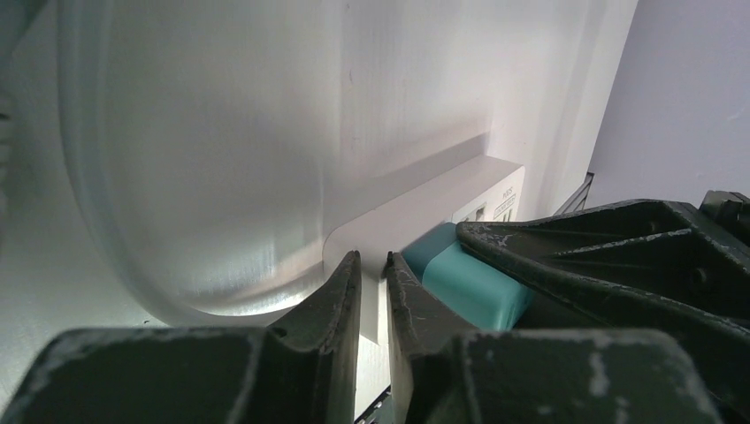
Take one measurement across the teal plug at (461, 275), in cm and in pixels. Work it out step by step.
Actual span ≈ 4.8 cm
Edge pixels: (419, 238), (515, 321)
Apparent span = √((515 - 419)² + (321 - 238)²) = 127 px
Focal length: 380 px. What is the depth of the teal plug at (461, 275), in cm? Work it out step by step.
Distance from the camera = focal length · actual span / apparent span = 380 · 4.8 / 127 = 14.4 cm
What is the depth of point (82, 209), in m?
0.087
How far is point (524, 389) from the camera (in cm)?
3.1
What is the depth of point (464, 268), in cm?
14.2
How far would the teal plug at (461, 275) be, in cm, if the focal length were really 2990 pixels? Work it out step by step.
Distance from the camera = focal length · actual span / apparent span = 2990 · 4.8 / 127 = 113.0 cm
